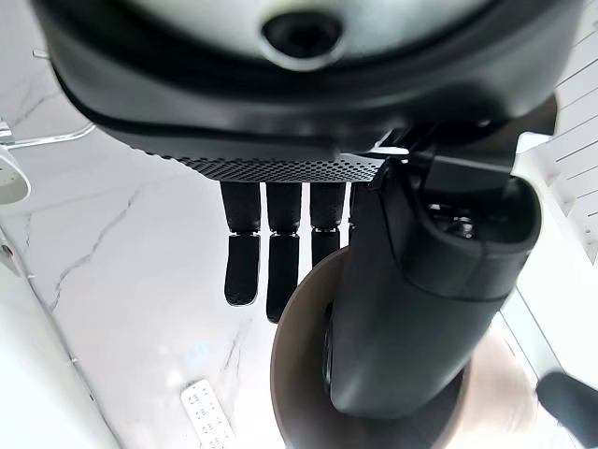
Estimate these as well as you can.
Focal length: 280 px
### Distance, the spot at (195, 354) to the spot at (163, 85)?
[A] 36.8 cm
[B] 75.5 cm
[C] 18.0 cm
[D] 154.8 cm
B

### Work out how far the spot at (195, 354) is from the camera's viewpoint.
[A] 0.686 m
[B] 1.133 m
A

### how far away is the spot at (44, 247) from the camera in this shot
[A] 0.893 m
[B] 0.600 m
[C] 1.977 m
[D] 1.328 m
B

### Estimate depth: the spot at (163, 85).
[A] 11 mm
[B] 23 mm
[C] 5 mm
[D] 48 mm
D

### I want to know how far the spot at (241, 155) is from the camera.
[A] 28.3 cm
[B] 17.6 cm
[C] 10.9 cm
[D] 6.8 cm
D

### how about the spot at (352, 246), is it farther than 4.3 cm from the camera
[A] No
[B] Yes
B

